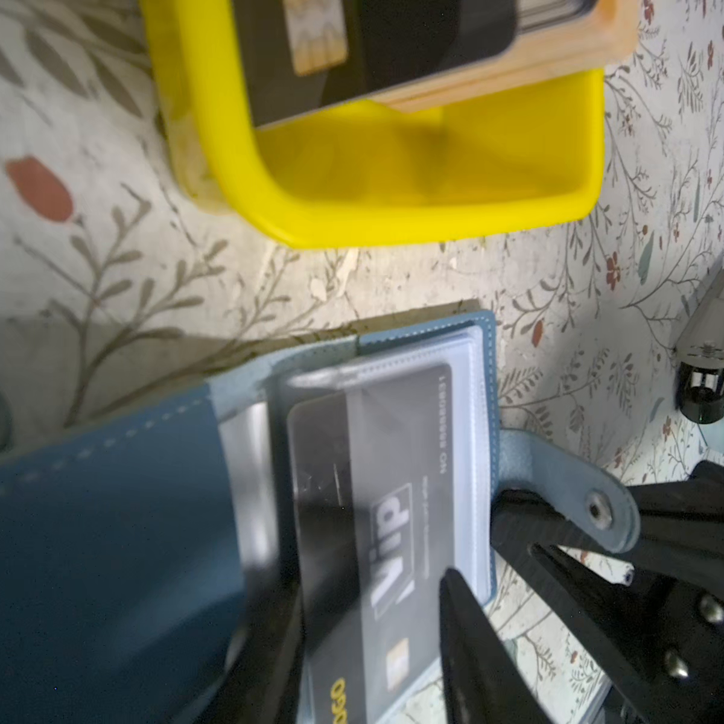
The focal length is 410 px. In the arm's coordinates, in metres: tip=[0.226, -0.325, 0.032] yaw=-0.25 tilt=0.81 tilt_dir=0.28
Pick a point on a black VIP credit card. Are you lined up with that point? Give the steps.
Black VIP credit card: pixel (376, 478)
Where the gripper would land if it went straight down: (358, 583)
Offset right in the image ≈ 0.005 m
Offset up in the image ≈ 0.023 m
Image right, in the arm's axes = (cos(yaw), sin(yaw)) = (cos(-0.25), sin(-0.25)) = (0.969, -0.247)
Image up, in the arm's axes = (-sin(yaw), cos(yaw)) = (0.247, 0.969)
Move = offset right * image right + offset up * image up = 0.005 * (0.969, -0.247) + 0.023 * (0.247, 0.969) = (0.011, 0.021) m
New position = tip + move = (0.226, -0.325) + (0.011, 0.021) = (0.237, -0.304) m
Length of the move = sqrt(0.011^2 + 0.021^2) = 0.024 m
Lined up (within 0.02 m)? 0.024 >= 0.02, so no
